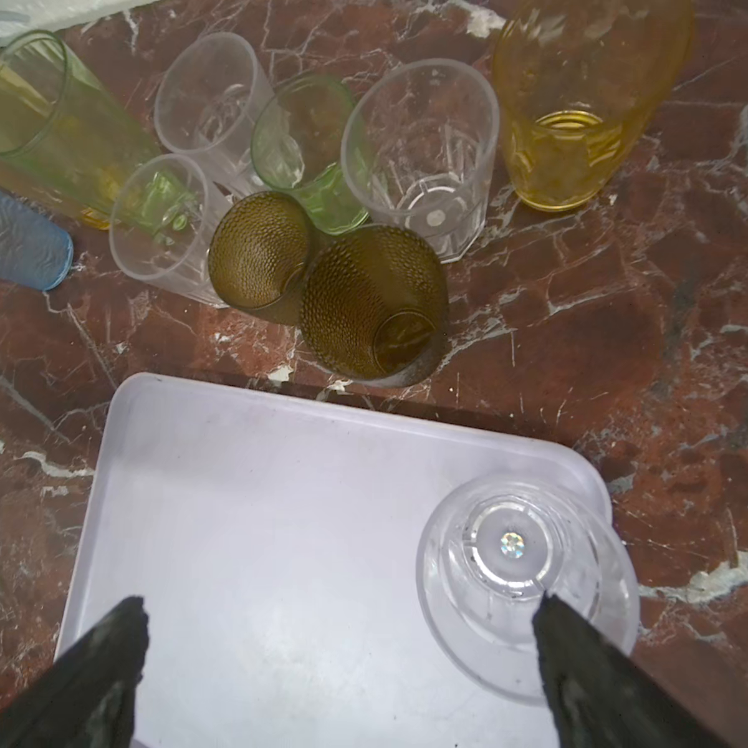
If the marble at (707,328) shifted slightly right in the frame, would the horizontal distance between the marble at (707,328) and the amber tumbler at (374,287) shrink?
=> No
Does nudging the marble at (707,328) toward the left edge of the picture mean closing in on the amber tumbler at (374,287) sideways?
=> Yes
